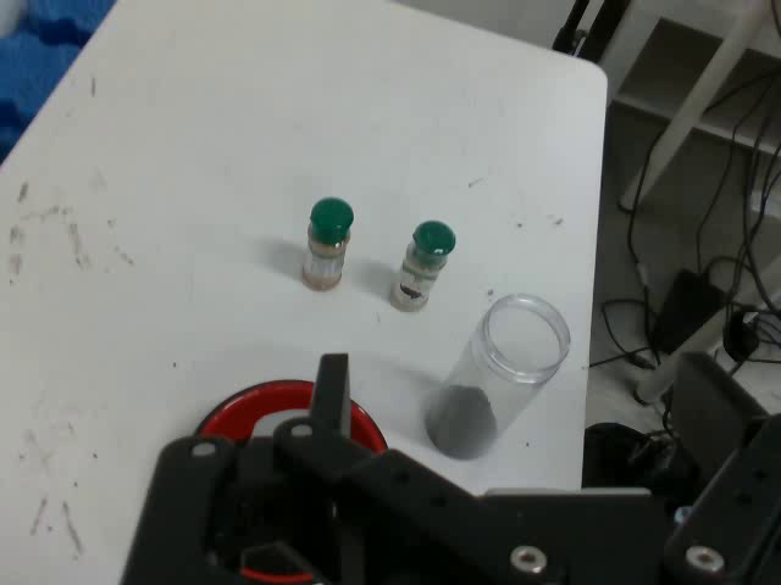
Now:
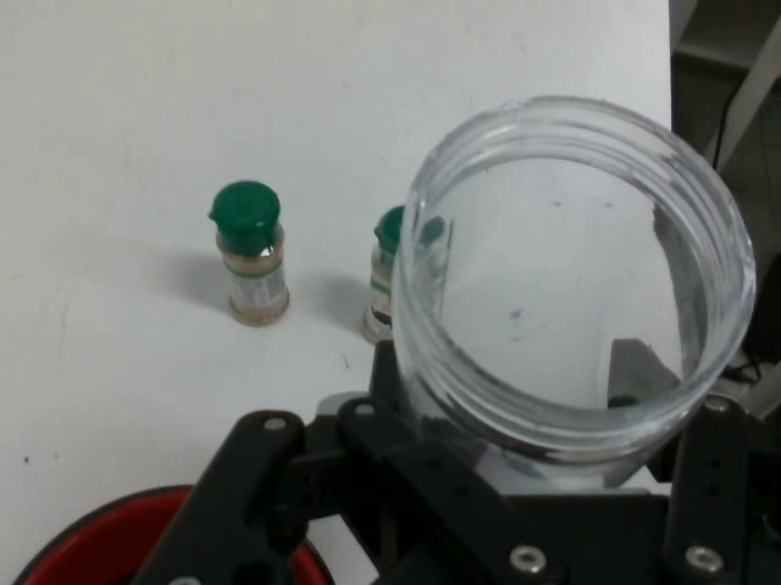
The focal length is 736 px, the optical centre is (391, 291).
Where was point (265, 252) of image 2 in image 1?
[337, 244]
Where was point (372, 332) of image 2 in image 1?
[397, 300]
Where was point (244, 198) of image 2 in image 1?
[332, 208]
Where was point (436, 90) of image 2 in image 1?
[439, 135]
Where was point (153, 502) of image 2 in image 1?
[277, 388]
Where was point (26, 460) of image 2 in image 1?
[174, 365]
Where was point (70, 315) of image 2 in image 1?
[196, 275]
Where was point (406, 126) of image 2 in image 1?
[419, 160]
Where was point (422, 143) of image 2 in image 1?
[429, 173]
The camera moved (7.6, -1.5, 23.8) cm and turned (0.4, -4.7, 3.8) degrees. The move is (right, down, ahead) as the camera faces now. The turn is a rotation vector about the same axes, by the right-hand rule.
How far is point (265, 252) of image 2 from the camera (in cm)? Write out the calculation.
In image 1: (337, 244)
Lens distortion: small
Corrected for the turn = (337, 244) rotated by (-0.4, 4.7, -3.8) degrees = (395, 251)
Disparity in x = 395 − 265 = 130 px
Pixels from centre = 395 − 391 = 4 px
Depth = (focal length × move right − pixels from centre × move ahead) / disparity = (736 × 7.6 − 4 × 23.8) / 130 = (5593.6 − 95.2) / 130 = 5498.4 / 130 = 42.3 cm
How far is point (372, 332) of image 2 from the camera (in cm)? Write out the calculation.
In image 1: (397, 300)
Lens distortion: small
Corrected for the turn = (397, 300) rotated by (-0.4, 4.7, -3.8) degrees = (458, 303)
Disparity in x = 458 − 372 = 86 px
Pixels from centre = 458 − 391 = 67 px
Depth = (focal length × move right − pixels from centre × move ahead) / disparity = (736 × 7.6 − 67 × 23.8) / 86 = (5593.6 − 1594.6) / 86 = 3999 / 86 = 46.5 cm
